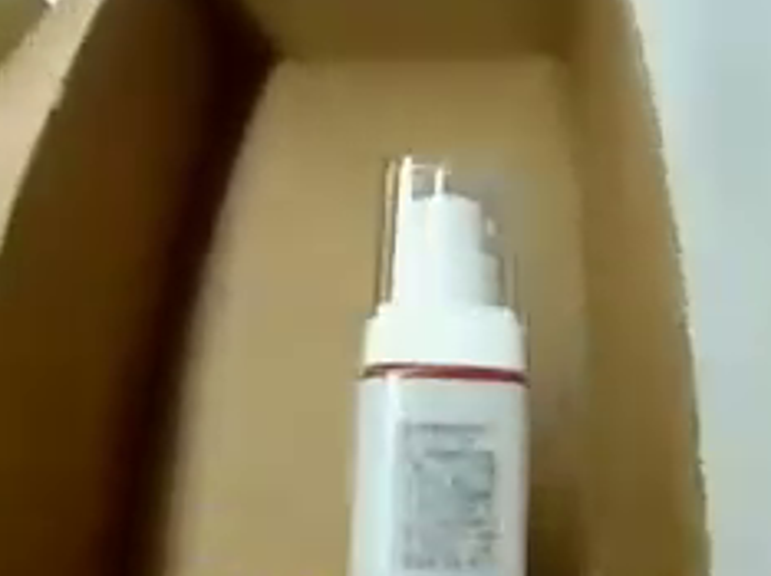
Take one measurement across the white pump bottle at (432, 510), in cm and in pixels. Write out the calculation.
Actual span ≈ 2.7 cm
Edges: (352, 509), (526, 513)
Span in the image = sqrt((526 - 352)^2 + (513 - 509)^2) = 174 px
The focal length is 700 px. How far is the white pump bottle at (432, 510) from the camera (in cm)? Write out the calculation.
Depth = focal length * actual span / span in the image = 700 * 2.7 / 174 = 10.9 cm
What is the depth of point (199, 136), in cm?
25.4
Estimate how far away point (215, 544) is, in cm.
19.4
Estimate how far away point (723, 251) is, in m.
0.241
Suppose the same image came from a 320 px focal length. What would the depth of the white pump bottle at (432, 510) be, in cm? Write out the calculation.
Depth = focal length * actual span / span in the image = 320 * 2.7 / 174 = 5.0 cm
